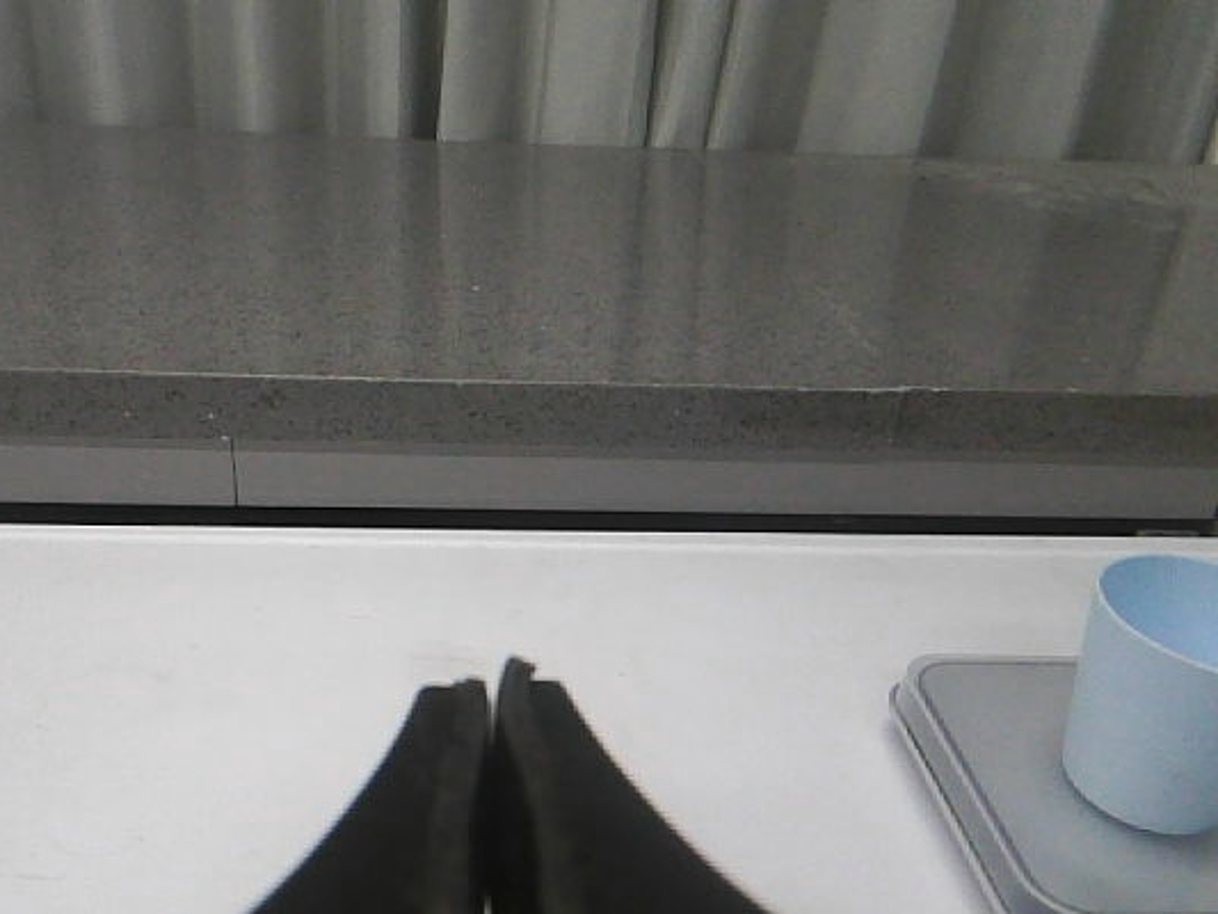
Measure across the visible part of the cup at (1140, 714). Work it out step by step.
Real size ~ 10.0 cm
Edges: (1140, 556), (1140, 828)
Apparent size = 828 - 556 = 272 px
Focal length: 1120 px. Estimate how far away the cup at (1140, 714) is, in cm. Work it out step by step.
Distance from the camera = focal length * real size / apparent size = 1120 * 10.0 / 272 = 41.2 cm
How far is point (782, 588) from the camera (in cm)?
61.6
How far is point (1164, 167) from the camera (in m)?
1.136
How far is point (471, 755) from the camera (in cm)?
10.5
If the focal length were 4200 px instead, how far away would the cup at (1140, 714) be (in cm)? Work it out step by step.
Distance from the camera = focal length * real size / apparent size = 4200 * 10.0 / 272 = 154.4 cm
